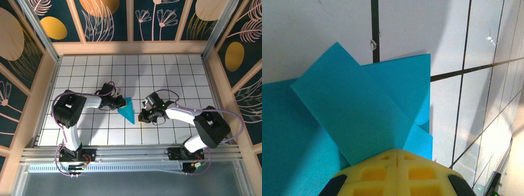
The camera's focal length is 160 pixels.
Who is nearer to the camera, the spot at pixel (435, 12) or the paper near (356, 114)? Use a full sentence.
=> Measured from the camera, the closer of the spot at pixel (435, 12) and the paper near (356, 114) is the paper near (356, 114).
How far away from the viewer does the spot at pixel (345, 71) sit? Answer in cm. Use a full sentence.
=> From the viewpoint of this photo, the spot at pixel (345, 71) is 6.2 centimetres away.
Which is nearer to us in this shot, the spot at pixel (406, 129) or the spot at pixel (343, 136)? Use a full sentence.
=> Out of the spot at pixel (406, 129) and the spot at pixel (343, 136), closest to the camera is the spot at pixel (343, 136).
